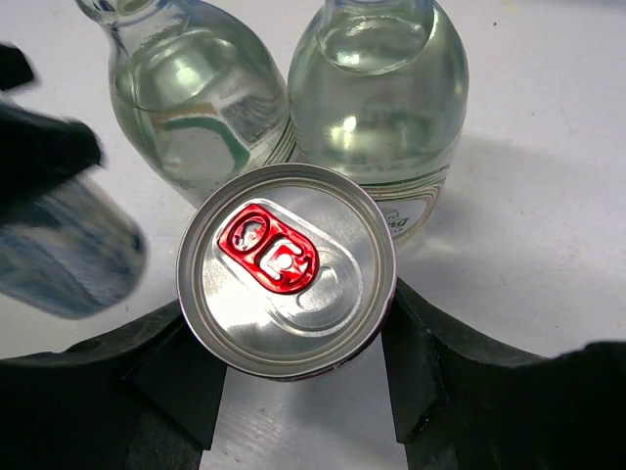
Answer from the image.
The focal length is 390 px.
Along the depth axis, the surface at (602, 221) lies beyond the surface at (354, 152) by 88mm.
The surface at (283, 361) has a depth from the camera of 84mm.
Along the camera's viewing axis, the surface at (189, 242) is 93mm out.
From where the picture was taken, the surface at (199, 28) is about 107mm away.
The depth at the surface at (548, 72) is 249mm.
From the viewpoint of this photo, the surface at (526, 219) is 218mm away.
